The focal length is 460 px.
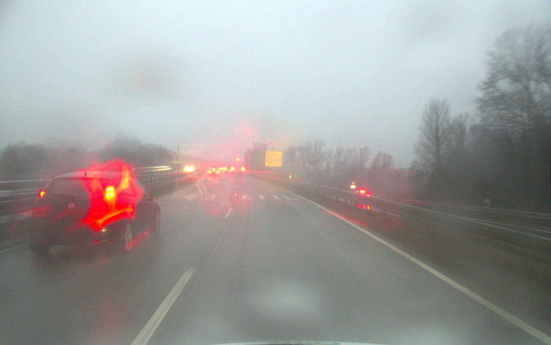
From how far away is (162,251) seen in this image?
8761 millimetres

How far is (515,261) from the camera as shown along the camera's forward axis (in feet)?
26.7

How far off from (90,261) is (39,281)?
0.69m

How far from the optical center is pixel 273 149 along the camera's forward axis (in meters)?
69.5

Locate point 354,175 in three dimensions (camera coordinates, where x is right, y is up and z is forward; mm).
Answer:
(12172, -926, 75252)

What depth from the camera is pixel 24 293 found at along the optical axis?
6232 mm

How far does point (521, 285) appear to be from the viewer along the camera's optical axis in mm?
6317

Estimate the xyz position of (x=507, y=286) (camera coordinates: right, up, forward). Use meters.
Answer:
(3.03, -1.49, 6.17)

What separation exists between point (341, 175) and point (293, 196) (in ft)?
34.4

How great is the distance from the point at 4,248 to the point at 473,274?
22.2 ft

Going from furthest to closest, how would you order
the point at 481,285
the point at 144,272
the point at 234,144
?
the point at 234,144 > the point at 144,272 > the point at 481,285

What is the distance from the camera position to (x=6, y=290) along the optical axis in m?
6.33

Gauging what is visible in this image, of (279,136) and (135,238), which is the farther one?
(279,136)

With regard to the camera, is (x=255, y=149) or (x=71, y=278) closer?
(x=71, y=278)

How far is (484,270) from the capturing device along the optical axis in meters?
7.30

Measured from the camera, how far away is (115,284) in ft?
20.3

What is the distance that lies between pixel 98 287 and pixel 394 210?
7.83m

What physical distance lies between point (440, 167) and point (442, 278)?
5630 cm

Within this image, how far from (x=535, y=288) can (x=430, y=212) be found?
12.1 feet

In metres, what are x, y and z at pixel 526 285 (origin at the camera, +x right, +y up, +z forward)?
(3.49, -1.56, 6.58)

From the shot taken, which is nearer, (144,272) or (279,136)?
(144,272)

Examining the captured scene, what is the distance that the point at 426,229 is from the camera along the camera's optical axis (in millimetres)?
11930

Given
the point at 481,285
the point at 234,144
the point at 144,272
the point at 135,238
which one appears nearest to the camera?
the point at 481,285
